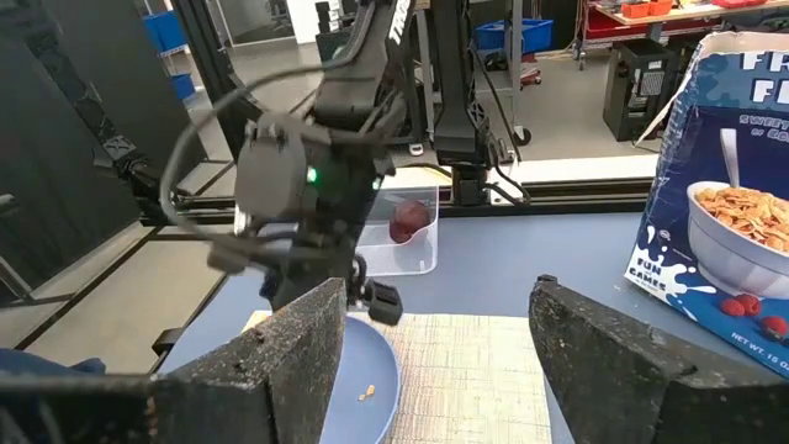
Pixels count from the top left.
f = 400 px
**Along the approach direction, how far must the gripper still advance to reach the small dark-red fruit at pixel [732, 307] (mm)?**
219mm.

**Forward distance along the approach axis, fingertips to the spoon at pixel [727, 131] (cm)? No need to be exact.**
24cm.

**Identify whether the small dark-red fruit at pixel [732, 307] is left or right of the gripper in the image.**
Right.

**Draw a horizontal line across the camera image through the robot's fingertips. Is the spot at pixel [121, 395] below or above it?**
Below.

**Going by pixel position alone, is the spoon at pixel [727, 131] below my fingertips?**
No.

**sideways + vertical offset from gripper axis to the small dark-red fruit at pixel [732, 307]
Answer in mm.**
Right: 303mm, then down: 146mm.

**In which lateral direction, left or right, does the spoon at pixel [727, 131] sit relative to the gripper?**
Right.

